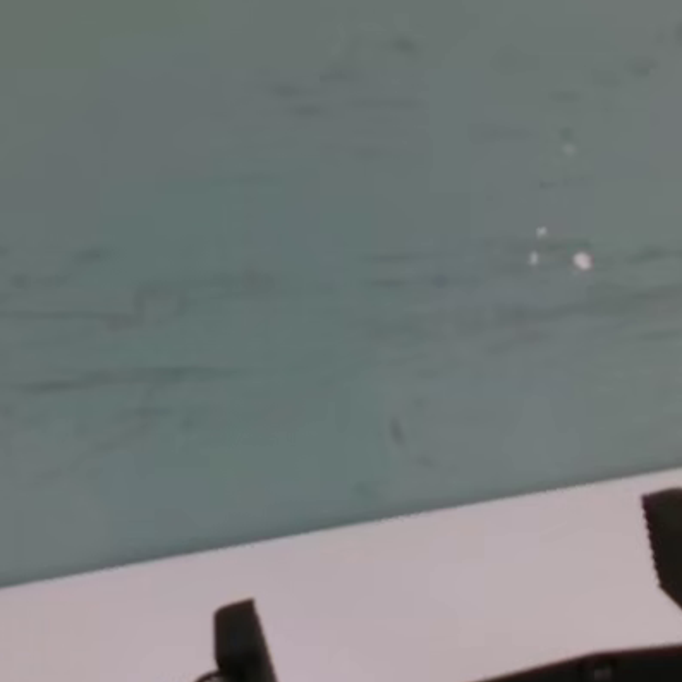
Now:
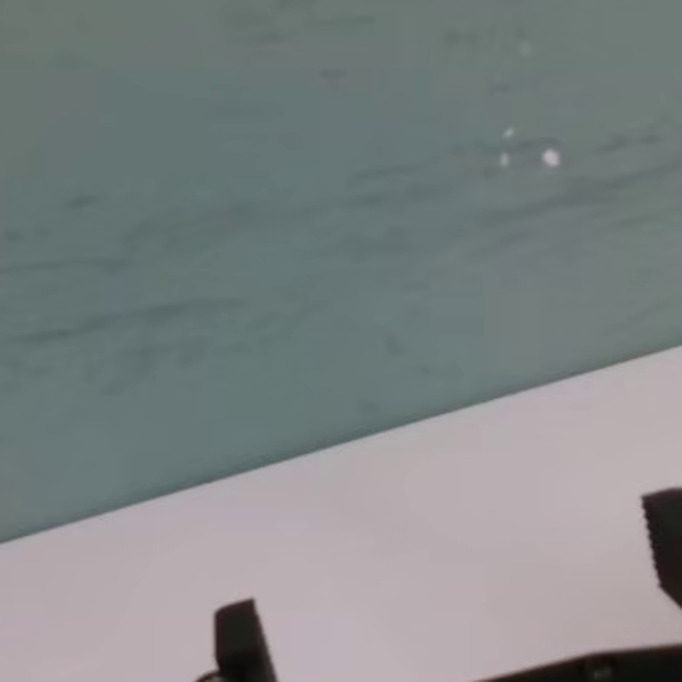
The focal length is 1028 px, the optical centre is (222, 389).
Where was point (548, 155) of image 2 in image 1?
[580, 258]
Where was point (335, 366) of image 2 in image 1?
[339, 449]
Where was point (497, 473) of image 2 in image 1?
[492, 583]
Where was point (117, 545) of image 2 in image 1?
[93, 611]
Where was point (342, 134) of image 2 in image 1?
[370, 217]
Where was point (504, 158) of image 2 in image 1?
[533, 257]
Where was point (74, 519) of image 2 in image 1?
[54, 576]
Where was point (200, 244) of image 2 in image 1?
[214, 311]
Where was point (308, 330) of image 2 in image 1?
[314, 409]
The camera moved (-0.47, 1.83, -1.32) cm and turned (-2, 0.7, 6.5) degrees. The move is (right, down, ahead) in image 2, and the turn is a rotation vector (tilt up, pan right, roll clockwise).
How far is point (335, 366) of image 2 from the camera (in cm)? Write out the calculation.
Match in image 1: (339, 449)
Lens distortion: small
Corrected for the turn = (339, 449) rotated by (2, -0.7, -6.5) degrees = (330, 400)
Disparity in y = 400 - 366 = 34 px
Pixels from centre = 400 - 389 = 11 px
Depth = (focal length × move down - pixels from centre × move ahead) / disparity = (1028 × 1.83 - 11 × (-1.32)) / 34 = (1881.24 - (-14.52)) / 34 = 1895.76 / 34 = 55.8 cm
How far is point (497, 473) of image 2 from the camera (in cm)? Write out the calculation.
Match in image 1: (492, 583)
Lens distortion: small
Corrected for the turn = (492, 583) rotated by (2, -0.7, -6.5) degrees = (495, 515)
Disparity in y = 515 - 473 = 42 px
Pixels from centre = 515 - 389 = 126 px
Depth = (focal length × move down - pixels from centre × move ahead) / disparity = (1028 × 1.83 - 126 × (-1.32)) / 42 = (1881.24 - (-166.32)) / 42 = 2047.56 / 42 = 48.8 cm
